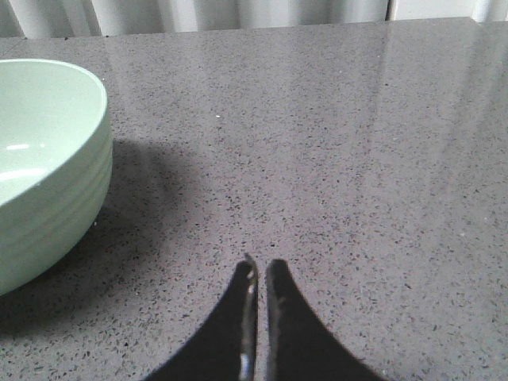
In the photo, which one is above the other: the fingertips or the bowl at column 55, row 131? the bowl at column 55, row 131
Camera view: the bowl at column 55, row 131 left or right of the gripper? left
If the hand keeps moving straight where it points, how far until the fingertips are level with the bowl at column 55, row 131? around 20.9 cm
